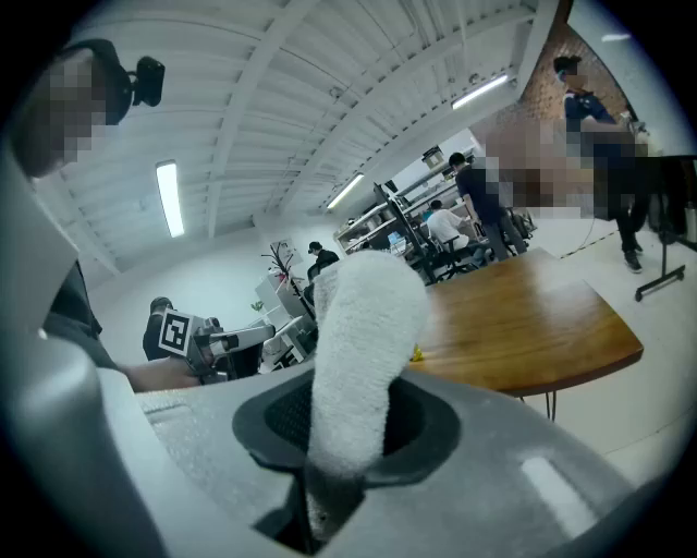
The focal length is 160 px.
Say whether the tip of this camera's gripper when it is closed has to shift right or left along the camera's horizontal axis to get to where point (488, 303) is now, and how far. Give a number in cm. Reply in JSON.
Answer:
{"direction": "right", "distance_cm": 43.1}

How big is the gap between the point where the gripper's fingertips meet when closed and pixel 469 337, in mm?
416

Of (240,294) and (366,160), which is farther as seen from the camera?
(366,160)

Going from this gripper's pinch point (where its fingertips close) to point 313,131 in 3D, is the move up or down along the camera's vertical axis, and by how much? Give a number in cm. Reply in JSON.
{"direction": "up", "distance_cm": 213.2}

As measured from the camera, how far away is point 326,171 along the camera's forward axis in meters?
3.001

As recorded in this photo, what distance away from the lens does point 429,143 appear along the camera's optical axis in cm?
280.1

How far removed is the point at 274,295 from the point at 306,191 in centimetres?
240.1

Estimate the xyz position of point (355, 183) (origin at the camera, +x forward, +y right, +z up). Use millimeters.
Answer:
(3119, 103, 1981)

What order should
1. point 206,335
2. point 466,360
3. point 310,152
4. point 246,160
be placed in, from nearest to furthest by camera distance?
point 206,335 → point 466,360 → point 246,160 → point 310,152

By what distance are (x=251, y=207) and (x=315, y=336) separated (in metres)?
2.664

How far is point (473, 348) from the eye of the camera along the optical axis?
1.056 ft

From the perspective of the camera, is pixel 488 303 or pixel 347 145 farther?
pixel 347 145

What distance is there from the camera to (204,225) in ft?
7.320

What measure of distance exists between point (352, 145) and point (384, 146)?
0.944 m

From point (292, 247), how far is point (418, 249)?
251.7 cm

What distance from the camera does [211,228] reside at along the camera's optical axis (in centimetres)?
218.9

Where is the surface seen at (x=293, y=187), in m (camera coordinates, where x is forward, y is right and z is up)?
(2.845, -1.100, 1.765)

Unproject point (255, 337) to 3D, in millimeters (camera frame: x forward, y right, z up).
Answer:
(230, -150, -91)

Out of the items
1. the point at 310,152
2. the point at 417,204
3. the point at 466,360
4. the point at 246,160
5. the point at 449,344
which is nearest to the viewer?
the point at 466,360

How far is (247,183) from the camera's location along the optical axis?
212.0cm

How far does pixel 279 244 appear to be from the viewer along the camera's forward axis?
3067 millimetres

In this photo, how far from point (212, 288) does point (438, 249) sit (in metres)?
3.696

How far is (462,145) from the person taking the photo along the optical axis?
127.65 inches

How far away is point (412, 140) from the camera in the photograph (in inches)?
112.36

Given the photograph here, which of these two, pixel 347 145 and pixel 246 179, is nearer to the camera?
pixel 246 179

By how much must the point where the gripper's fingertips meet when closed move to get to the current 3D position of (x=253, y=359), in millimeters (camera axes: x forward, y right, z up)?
(140, -163, -86)

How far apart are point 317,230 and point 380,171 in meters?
2.185
